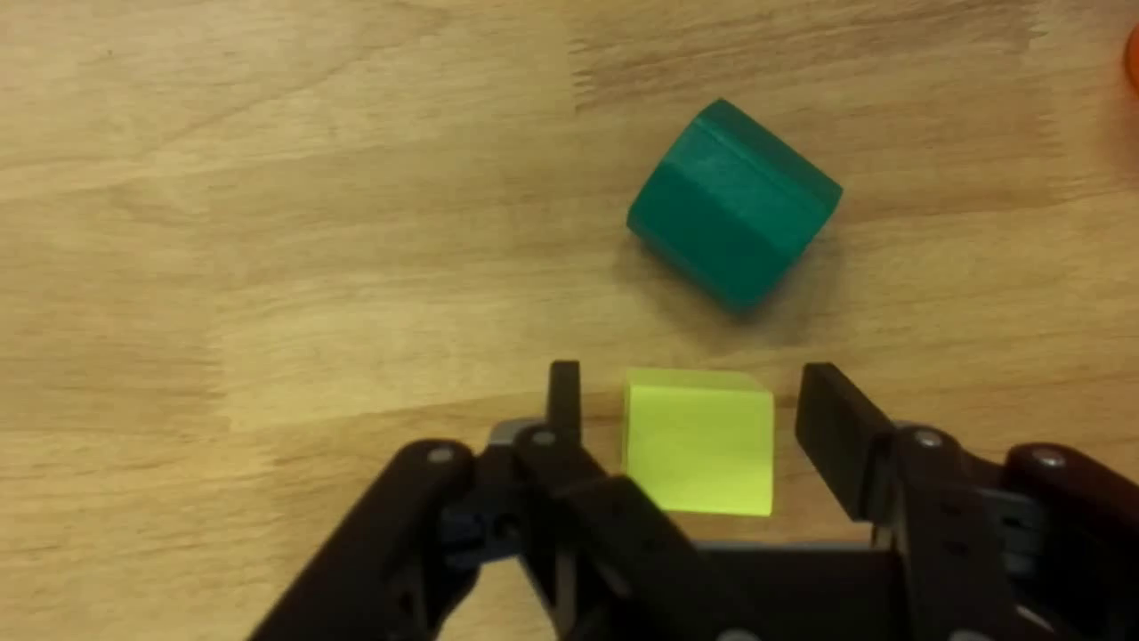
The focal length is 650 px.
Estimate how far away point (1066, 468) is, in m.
0.112
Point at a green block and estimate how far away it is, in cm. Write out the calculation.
Position in the image: (733, 206)
Opposite edges: (666, 156), (798, 257)
Apparent size = sqrt((798 - 666)**2 + (257 - 156)**2) = 166 px
Actual size ~ 3.7 cm
Depth = focal length * actual size / apparent size = 650 * 3.7 / 166 = 14.5 cm
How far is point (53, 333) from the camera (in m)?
0.189
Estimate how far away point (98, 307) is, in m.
0.189
